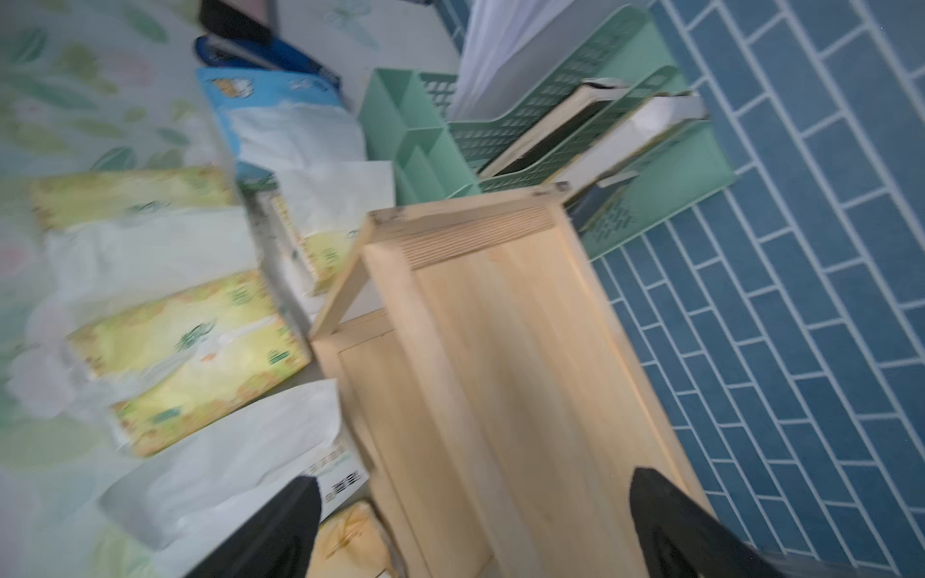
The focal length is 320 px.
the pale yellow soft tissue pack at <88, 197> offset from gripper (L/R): left 0.302 m
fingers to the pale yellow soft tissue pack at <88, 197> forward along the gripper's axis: 0.198 m
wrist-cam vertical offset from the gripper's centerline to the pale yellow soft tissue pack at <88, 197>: up 0.041 m
